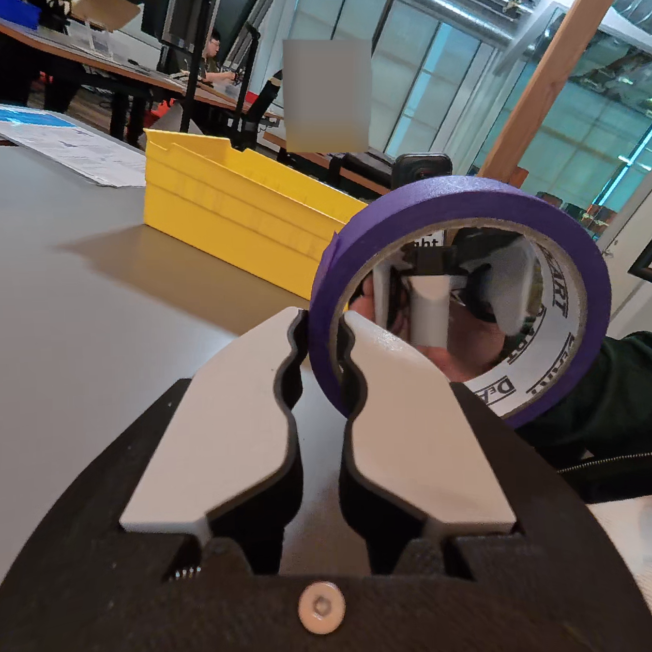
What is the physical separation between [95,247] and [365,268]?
35.8cm

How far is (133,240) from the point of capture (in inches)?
16.77

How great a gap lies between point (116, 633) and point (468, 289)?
9.50 inches

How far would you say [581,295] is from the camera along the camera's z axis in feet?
0.398

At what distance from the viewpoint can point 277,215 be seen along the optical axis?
42.6 centimetres

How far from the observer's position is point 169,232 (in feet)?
1.529

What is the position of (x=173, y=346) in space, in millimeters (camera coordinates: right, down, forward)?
(-117, 16, 297)

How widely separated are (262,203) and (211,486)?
39.2 cm

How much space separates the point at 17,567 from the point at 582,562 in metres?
0.085

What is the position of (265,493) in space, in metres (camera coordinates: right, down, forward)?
(-0.011, 0.030, 0.068)

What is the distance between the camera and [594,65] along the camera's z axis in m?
4.580

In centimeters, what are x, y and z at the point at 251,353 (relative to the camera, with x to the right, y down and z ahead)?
(-2.0, 0.7, 10.4)

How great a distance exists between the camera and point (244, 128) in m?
3.737

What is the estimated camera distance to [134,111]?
302.1 centimetres

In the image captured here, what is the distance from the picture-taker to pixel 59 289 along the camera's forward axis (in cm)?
30.2

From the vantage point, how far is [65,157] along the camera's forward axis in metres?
0.560
